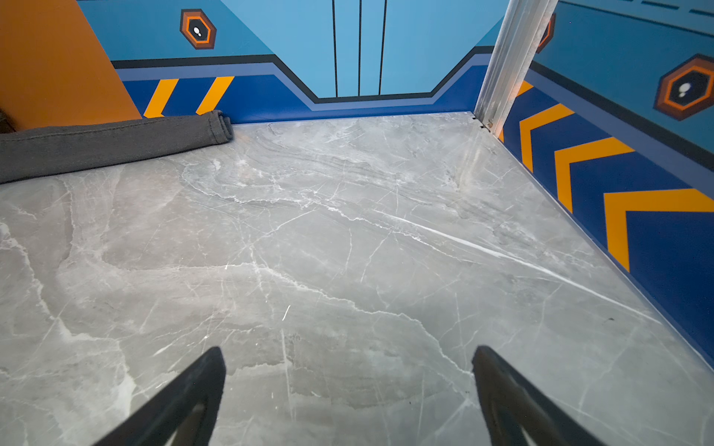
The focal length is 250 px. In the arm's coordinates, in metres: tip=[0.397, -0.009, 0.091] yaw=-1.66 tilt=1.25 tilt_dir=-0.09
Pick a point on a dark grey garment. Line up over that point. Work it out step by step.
Dark grey garment: at (68, 147)
Where the gripper would land: (347, 406)
Offset right in the image ≈ -0.359 m
Offset up in the image ≈ 0.260 m
Image right, in the arm's axes = (cos(yaw), sin(yaw)) = (cos(-1.66), sin(-1.66)) = (-0.089, -0.996)
Image up, in the arm's axes = (-sin(yaw), cos(yaw)) = (0.996, -0.089)
Move = offset right × image right + offset up × image up = -0.359 × (-0.089, -0.996) + 0.260 × (0.996, -0.089) = (0.291, 0.334) m
New position = tip + move = (0.397, -0.009) + (0.291, 0.334) = (0.688, 0.325) m
Distance to move = √(0.291² + 0.334²) = 0.443 m
Already lined up (within 0.02 m)? 0.443 ≥ 0.02, so no
